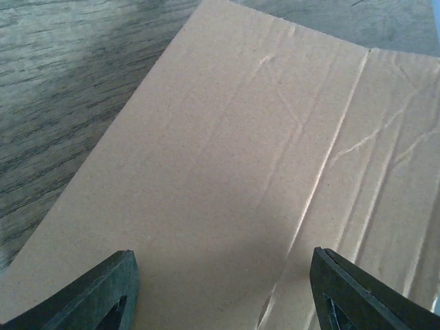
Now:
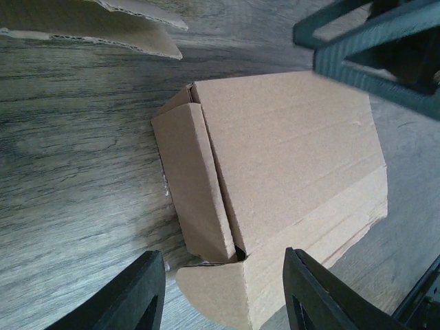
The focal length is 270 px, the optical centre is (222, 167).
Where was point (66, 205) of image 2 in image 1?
out of view
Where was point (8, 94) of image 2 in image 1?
out of view
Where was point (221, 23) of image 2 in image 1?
out of view
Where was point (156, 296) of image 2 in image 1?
on the gripper
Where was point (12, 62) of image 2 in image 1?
out of view
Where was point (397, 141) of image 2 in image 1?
[352, 24]
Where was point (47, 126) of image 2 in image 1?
out of view
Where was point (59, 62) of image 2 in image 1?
out of view
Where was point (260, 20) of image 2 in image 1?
out of view
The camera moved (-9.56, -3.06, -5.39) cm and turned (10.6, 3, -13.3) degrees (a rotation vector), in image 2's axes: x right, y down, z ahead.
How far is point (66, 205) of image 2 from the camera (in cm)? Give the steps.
Same point in image 1: out of view, so can't triangulate
Estimated depth ≈ 13.9 cm
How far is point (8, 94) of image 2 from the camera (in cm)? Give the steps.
Same point in image 1: out of view, so can't triangulate
Estimated depth ≈ 12.7 cm
